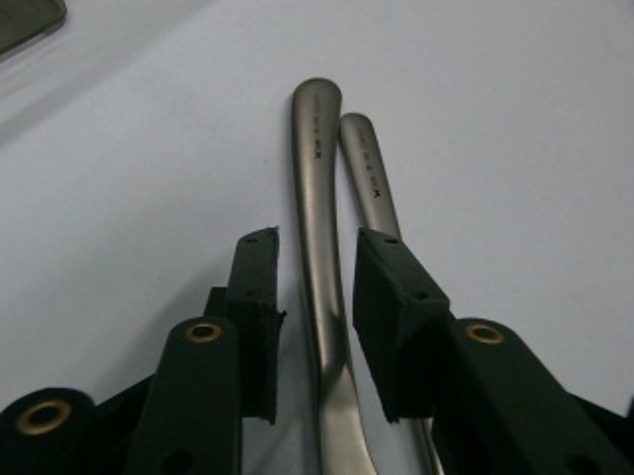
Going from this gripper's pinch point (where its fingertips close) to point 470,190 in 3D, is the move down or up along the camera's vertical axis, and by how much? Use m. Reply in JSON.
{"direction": "up", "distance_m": 0.024}

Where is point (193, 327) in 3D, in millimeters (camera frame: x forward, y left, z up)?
(69, 20, -15)

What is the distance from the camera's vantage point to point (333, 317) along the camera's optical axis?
0.388 ft

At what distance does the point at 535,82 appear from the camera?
0.190 metres

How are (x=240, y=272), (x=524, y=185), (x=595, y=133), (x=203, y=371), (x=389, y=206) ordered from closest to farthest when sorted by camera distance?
(x=203, y=371) < (x=240, y=272) < (x=389, y=206) < (x=524, y=185) < (x=595, y=133)

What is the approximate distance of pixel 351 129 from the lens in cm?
15.3

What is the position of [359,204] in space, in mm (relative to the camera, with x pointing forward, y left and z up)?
(142, -13, 11)

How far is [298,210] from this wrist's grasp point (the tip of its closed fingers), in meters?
0.027

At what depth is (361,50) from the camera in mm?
179

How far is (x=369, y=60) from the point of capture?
0.582 feet

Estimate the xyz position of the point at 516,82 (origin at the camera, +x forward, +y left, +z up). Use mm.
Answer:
(187, -83, 65)

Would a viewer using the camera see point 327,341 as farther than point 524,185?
No

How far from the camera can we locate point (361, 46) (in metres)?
0.180

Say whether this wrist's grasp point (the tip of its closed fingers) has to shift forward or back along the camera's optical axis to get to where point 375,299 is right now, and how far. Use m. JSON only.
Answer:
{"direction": "back", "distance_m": 0.029}

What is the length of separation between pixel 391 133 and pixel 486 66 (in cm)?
6.3

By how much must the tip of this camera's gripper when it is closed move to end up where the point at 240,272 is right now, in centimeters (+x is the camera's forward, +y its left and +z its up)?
(-3.2, 1.4, 0.1)

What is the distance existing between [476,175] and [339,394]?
9.4 cm

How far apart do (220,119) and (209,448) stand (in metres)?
0.123

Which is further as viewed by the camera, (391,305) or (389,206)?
(389,206)

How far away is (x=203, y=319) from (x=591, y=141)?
0.174 meters

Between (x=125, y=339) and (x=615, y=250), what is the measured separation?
0.160 metres

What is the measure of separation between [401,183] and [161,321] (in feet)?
0.296

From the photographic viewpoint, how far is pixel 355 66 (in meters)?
0.174

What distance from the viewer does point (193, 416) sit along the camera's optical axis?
0.170 ft

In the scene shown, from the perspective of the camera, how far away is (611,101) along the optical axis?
192 mm

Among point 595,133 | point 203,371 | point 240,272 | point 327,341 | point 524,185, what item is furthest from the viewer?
point 595,133
